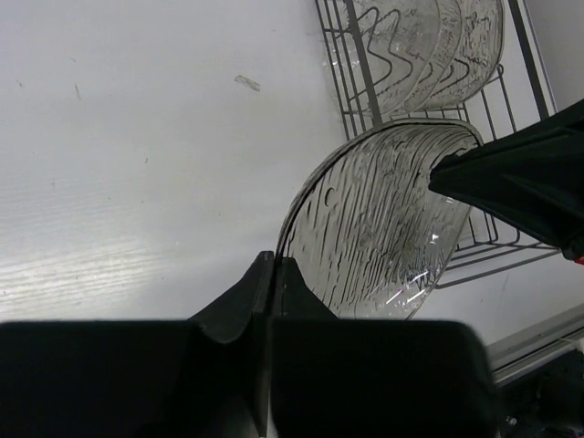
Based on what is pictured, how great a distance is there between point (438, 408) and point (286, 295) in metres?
0.069

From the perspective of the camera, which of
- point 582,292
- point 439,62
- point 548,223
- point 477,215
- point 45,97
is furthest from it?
point 582,292

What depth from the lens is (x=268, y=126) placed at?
0.411 meters

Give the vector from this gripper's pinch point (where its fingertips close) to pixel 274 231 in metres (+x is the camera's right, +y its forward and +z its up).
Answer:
(-0.013, 0.244, 0.007)

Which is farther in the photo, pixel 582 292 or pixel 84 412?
pixel 582 292

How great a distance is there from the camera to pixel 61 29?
345mm

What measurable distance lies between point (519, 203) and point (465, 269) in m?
0.318

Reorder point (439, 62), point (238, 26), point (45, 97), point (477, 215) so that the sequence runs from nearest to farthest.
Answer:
point (45, 97) → point (439, 62) → point (238, 26) → point (477, 215)

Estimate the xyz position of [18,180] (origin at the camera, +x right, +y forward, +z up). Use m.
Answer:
(-0.241, 0.313, 0.037)

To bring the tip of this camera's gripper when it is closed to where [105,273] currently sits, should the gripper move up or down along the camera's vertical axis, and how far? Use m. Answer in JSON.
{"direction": "down", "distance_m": 0.030}

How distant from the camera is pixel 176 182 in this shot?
0.363m

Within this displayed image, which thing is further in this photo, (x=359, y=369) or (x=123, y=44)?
(x=123, y=44)

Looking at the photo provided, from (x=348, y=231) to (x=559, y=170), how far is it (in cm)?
11.0

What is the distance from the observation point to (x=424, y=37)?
366mm

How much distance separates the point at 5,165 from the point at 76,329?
36.7cm

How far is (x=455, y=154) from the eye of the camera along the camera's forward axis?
19.9 cm

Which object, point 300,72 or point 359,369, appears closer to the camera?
point 359,369

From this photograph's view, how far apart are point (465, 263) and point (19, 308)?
1.658ft

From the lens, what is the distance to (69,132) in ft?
1.095

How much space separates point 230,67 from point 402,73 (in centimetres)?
19.2

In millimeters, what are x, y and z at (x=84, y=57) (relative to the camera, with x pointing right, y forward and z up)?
(-204, 349, 163)

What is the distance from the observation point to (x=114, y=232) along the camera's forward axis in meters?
0.335

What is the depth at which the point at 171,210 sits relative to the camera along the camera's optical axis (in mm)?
357

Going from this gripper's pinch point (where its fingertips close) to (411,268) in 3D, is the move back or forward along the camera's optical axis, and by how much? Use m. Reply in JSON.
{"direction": "forward", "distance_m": 0.074}

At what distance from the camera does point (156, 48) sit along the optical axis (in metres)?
0.377

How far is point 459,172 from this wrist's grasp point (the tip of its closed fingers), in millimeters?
117

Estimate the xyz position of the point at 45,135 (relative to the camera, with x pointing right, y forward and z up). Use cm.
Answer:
(-22.7, 32.6, 8.0)
